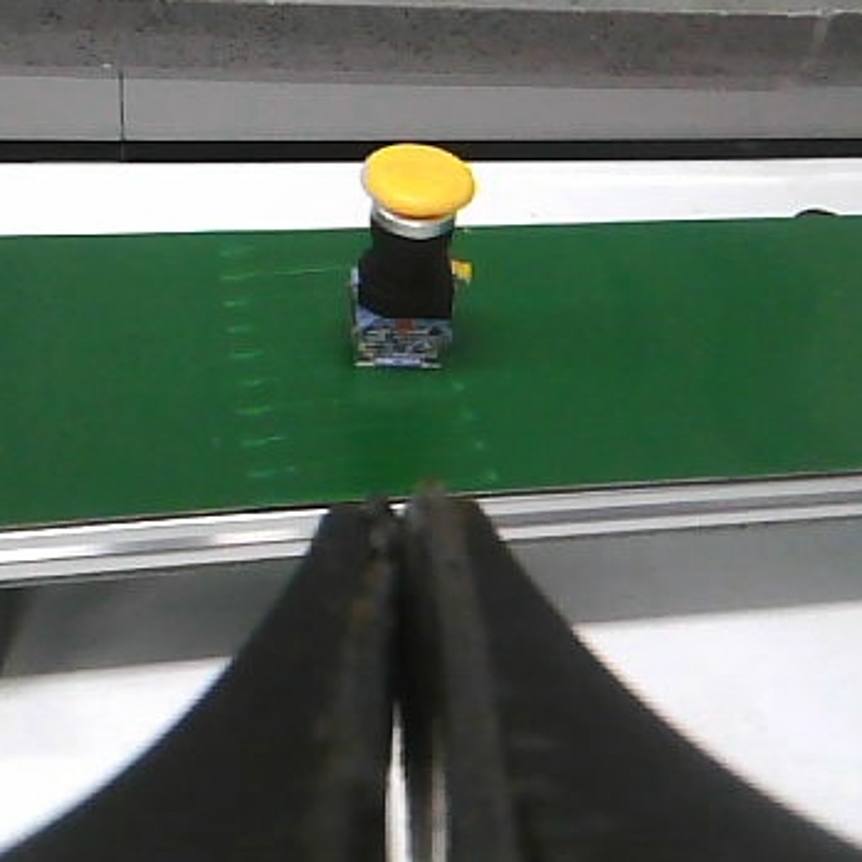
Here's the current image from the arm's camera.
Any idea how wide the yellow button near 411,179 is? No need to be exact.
4 cm
